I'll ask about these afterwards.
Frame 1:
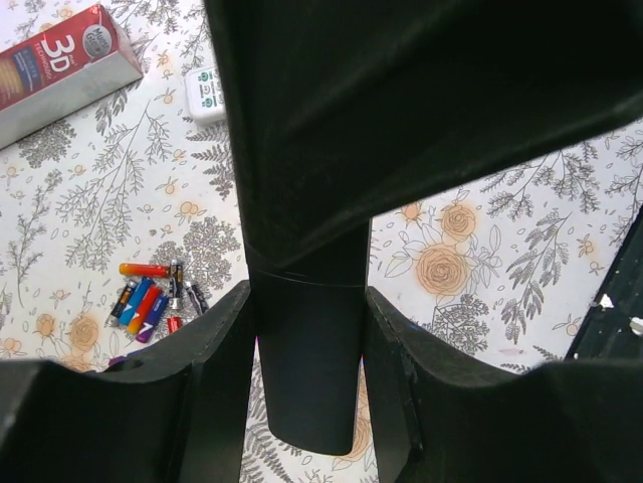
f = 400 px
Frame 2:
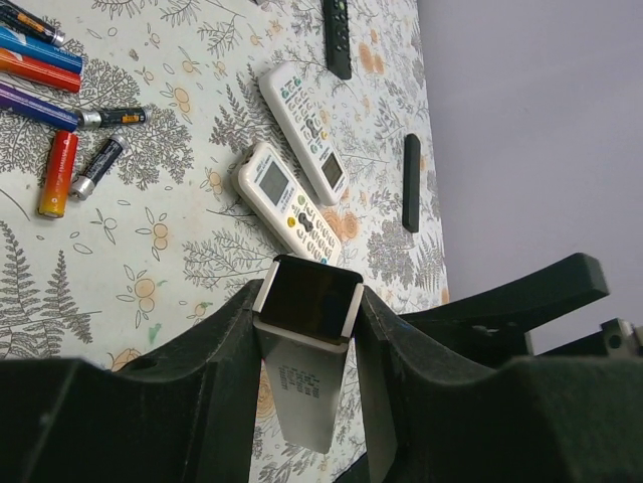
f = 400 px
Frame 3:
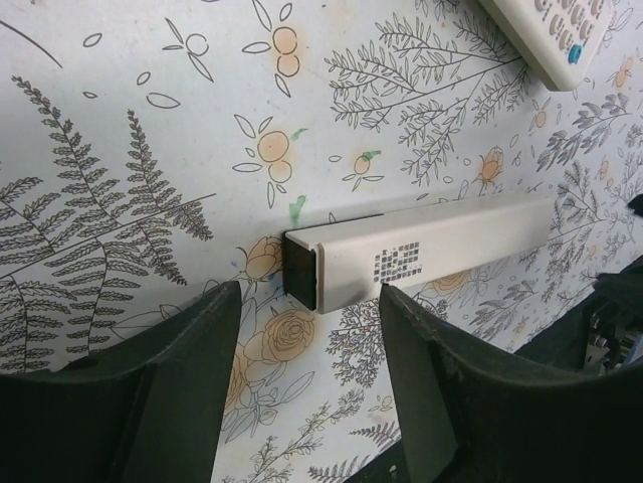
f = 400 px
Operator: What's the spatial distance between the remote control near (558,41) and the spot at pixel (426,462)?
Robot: 19.2 cm
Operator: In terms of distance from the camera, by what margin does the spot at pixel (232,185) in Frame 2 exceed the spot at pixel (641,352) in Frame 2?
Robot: 13.2 cm
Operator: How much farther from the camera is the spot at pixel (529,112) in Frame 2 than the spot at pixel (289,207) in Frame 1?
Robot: 58.6 cm
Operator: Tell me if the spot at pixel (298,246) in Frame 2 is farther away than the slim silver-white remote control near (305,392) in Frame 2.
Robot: Yes
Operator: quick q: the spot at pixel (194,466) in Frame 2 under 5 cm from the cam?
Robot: No
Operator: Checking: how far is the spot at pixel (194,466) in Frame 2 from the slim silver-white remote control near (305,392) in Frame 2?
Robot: 8.4 cm
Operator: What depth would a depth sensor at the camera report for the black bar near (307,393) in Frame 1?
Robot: 14.8 cm
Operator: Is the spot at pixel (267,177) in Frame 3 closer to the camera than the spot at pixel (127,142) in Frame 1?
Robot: Yes
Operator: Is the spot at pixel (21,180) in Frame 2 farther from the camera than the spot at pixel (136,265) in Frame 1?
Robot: No
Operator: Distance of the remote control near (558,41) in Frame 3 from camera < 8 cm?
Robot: No
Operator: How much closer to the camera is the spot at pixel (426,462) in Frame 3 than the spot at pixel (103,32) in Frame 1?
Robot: 25.3 cm
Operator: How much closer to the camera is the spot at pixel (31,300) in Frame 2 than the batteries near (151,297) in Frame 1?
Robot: 14.6 cm
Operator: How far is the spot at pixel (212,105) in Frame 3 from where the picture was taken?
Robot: 13.1 cm
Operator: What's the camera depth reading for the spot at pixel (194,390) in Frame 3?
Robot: 9.6 cm
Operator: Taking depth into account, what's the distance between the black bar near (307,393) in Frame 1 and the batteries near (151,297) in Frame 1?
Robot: 22.6 cm
